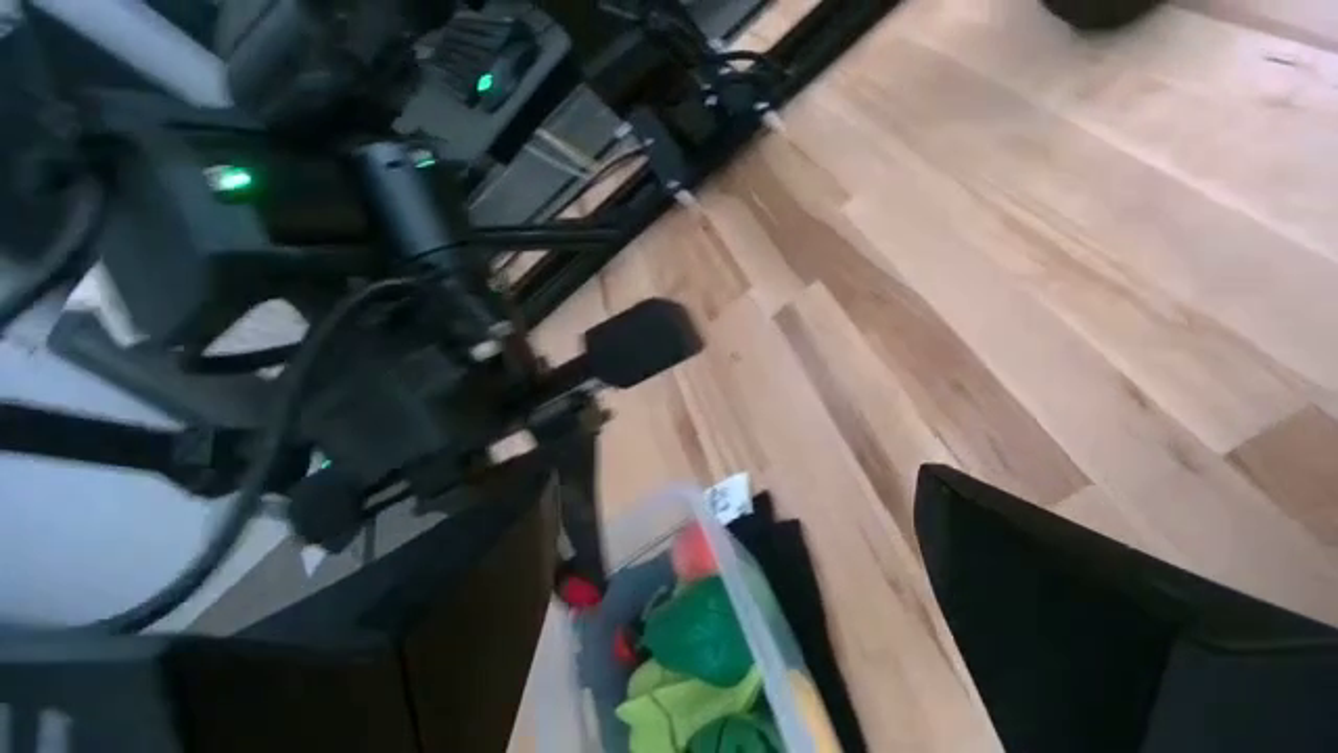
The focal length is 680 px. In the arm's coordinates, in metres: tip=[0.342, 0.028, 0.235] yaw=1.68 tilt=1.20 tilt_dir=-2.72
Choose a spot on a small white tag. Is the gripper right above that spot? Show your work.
Small white tag: pixel (732, 492)
Spot straight below the gripper: below the image
Gap right in the image: about -0.152 m
Gap up in the image: about 0.171 m
Image right, in the arm's axes = (cos(yaw), sin(yaw)) = (cos(1.68), sin(1.68)) = (-0.109, 0.994)
Image up, in the arm's axes = (-sin(yaw), cos(yaw)) = (-0.994, -0.109)
Move = gap right * image right + gap up * image up = -0.152 * (-0.109, 0.994) + 0.171 * (-0.994, -0.109) = (-0.153, -0.170) m
Target = tip + move = (0.342, 0.028) + (-0.153, -0.170) = (0.189, -0.142) m
Distance to move = sqrt((-0.153)^2 + (-0.170)^2) = 0.229 m
Lined up (within 0.02 m)? 0.229 >= 0.02, so no
